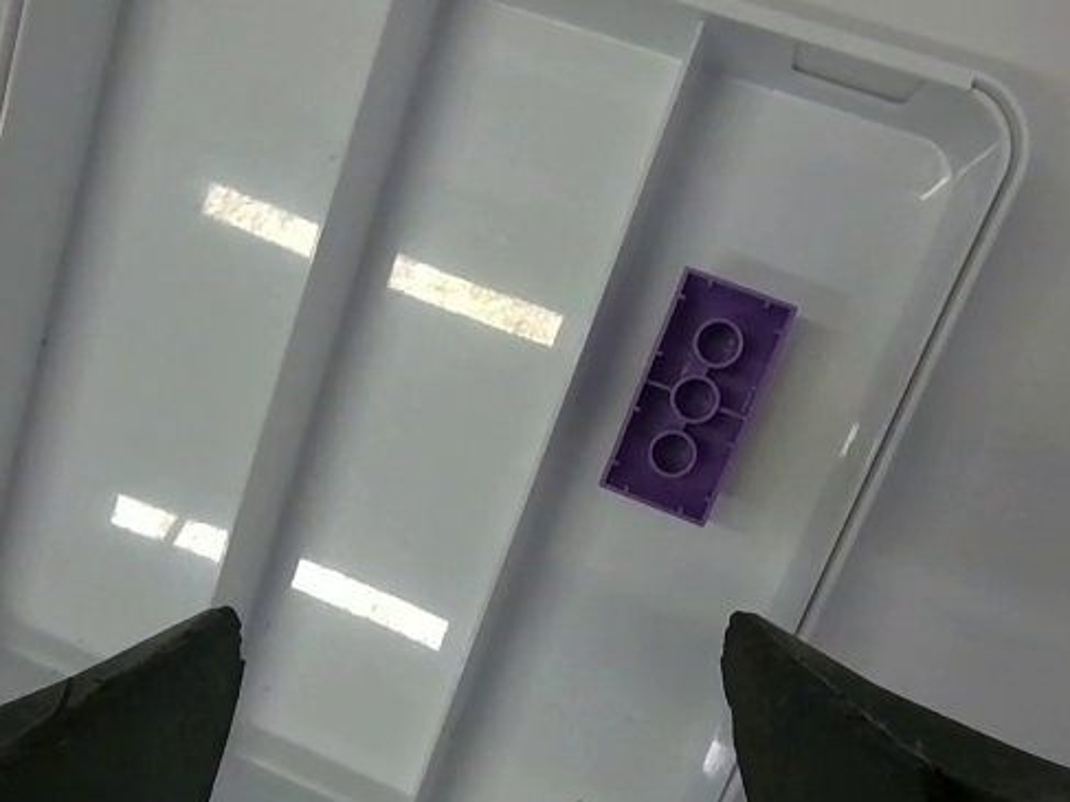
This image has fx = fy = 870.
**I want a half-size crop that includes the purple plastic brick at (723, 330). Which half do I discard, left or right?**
Left.

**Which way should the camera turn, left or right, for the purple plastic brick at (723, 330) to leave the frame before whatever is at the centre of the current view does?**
Left.

